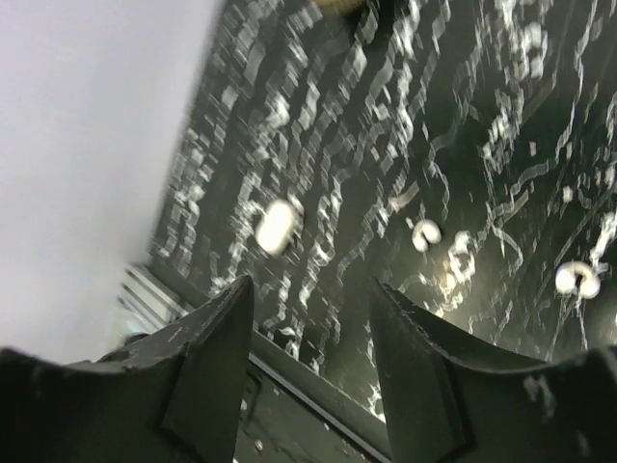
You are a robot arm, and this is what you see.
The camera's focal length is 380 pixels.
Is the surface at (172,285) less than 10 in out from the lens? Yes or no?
no
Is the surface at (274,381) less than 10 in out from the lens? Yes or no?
no
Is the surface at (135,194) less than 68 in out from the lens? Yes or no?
yes
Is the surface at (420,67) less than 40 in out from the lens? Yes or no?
yes
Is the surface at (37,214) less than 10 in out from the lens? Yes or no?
no
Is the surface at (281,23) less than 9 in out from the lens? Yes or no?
no
